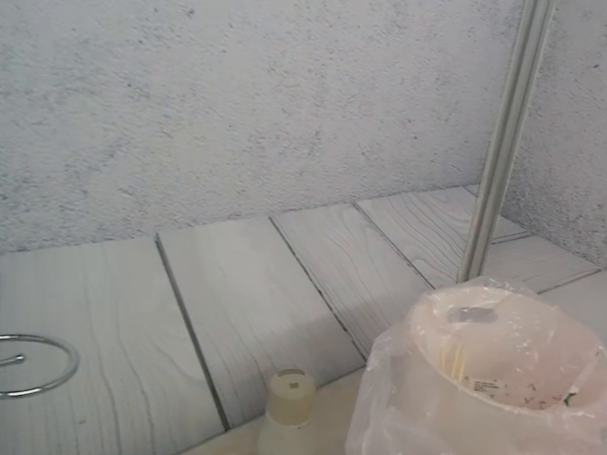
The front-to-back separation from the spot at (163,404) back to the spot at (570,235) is 12.1 cm.
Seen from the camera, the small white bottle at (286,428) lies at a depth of 57.9 cm.
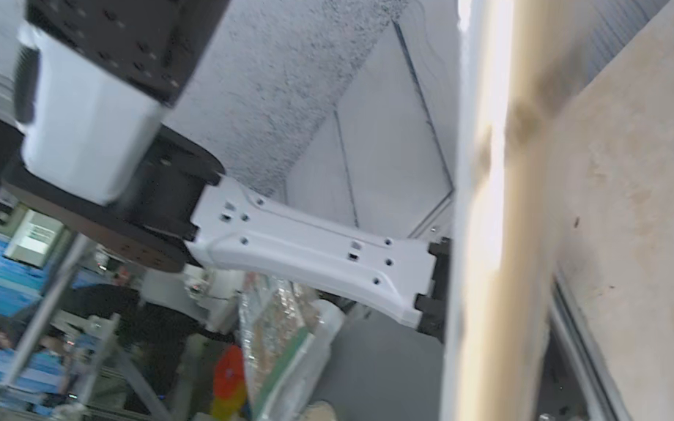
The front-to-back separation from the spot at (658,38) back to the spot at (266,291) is 36.2 cm.
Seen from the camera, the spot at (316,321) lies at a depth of 76.0 cm.
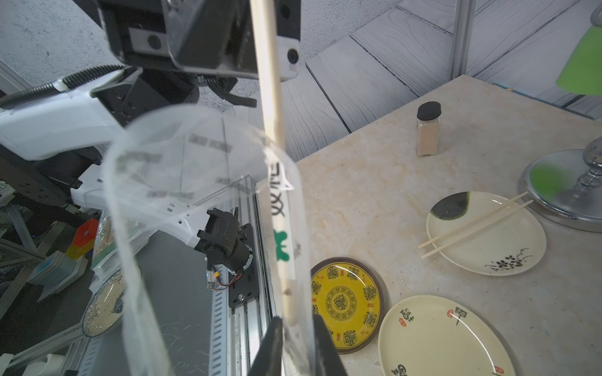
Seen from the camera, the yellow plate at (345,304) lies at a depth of 36.9 cm.
